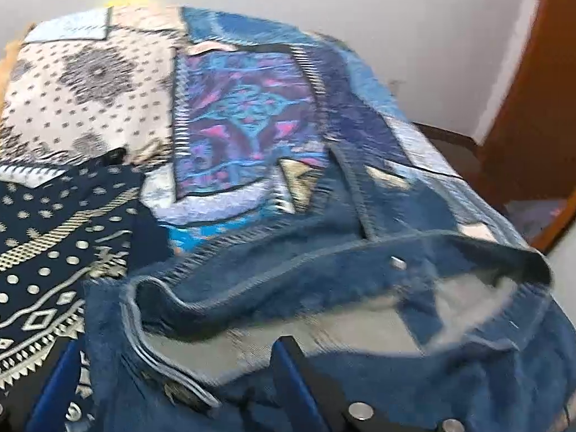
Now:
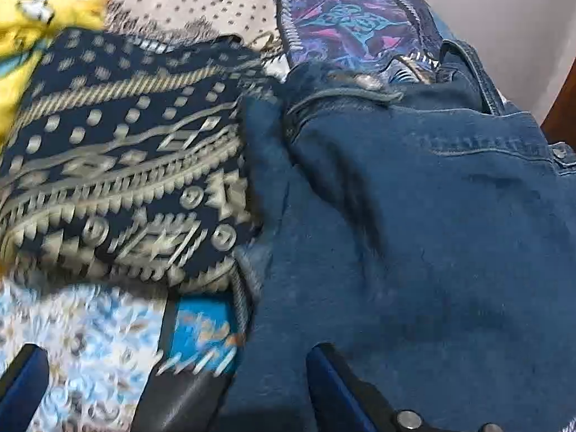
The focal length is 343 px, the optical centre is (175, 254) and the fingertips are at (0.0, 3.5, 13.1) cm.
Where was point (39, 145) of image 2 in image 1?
out of view
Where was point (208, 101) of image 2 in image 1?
[69, 265]
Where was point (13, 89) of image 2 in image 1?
out of view
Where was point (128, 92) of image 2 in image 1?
[1, 267]
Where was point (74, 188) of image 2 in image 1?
out of view
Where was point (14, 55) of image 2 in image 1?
out of view
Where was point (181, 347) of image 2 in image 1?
out of view
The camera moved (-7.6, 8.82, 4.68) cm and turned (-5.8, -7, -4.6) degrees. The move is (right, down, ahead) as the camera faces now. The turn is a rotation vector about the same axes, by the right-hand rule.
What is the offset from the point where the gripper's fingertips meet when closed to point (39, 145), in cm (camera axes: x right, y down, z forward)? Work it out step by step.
In image 1: out of view, so can't triangulate
Depth ≈ 18.0 cm
Right of the camera ≈ -7.9 cm
Down from the camera ≈ -6.4 cm
From the fingertips = (right, down, depth) - fingertips = (-7.9, -6.4, 18.0) - (0.0, 3.5, 13.1) = (-7.9, -9.9, 4.9) cm
Between the fingers? no
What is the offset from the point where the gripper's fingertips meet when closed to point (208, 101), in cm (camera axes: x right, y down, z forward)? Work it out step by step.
In image 1: (69, 265)
Lens distortion: too large to triangulate
Depth ≈ 23.1 cm
Right of the camera ≈ 2.4 cm
Down from the camera ≈ -11.2 cm
From the fingertips = (right, down, depth) - fingertips = (2.4, -11.2, 23.1) - (0.0, 3.5, 13.1) = (2.4, -14.7, 10.0) cm
Between the fingers? no
